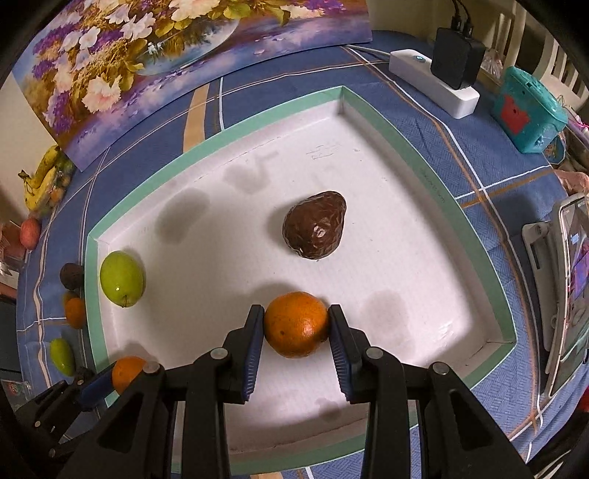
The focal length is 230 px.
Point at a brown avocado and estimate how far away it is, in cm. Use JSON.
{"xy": [316, 226], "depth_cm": 11.4}
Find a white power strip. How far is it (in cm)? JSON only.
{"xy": [434, 86], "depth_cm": 15.2}
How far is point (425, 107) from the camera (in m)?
0.17
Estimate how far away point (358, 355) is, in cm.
7.4
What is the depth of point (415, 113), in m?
0.16
